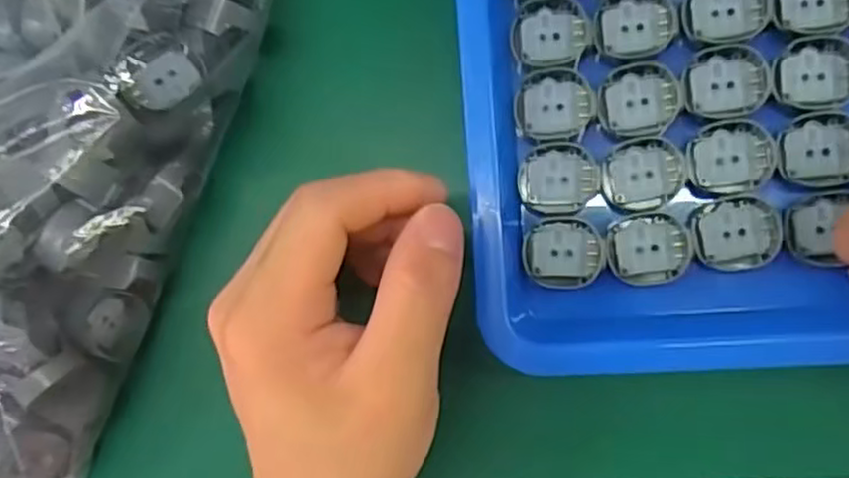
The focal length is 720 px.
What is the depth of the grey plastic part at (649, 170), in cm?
25.6
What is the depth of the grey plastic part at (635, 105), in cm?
25.7
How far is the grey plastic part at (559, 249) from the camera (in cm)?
25.7
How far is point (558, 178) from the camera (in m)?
0.257
